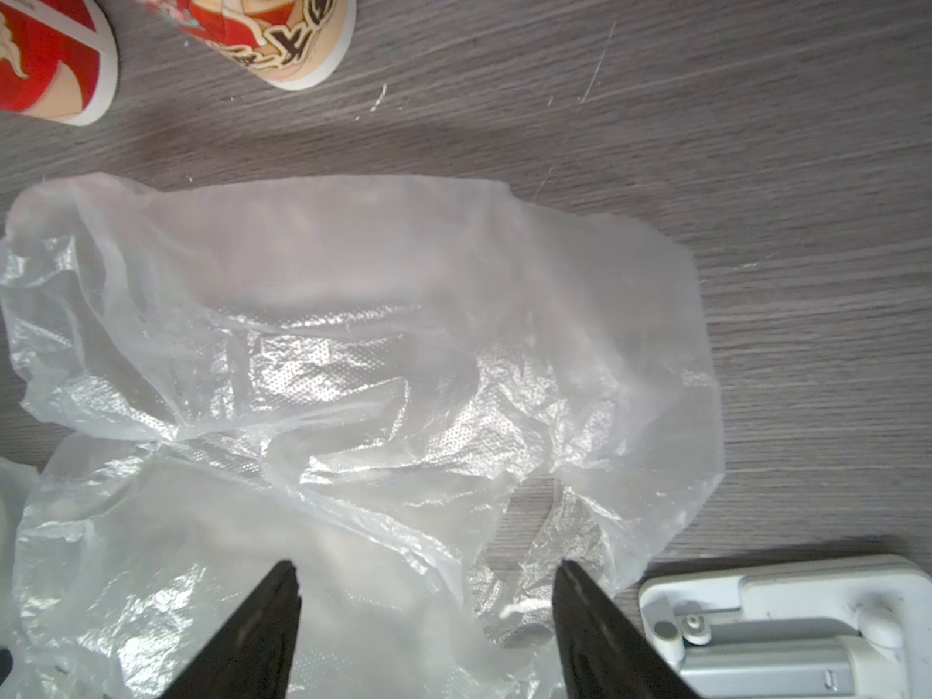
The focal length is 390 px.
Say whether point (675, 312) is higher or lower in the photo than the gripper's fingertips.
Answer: In the photo, point (675, 312) appears higher than the gripper's fingertips.
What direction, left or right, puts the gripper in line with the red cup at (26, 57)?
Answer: Measured against the claw, the red cup at (26, 57) lies left.
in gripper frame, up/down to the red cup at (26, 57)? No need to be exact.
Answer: To line the gripper up with the red cup at (26, 57) in its own frame, it must move 5 inches up.
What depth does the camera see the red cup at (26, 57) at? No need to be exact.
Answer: The camera sees the red cup at (26, 57) at a depth of 7 inches.
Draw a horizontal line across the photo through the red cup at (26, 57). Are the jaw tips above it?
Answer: No.
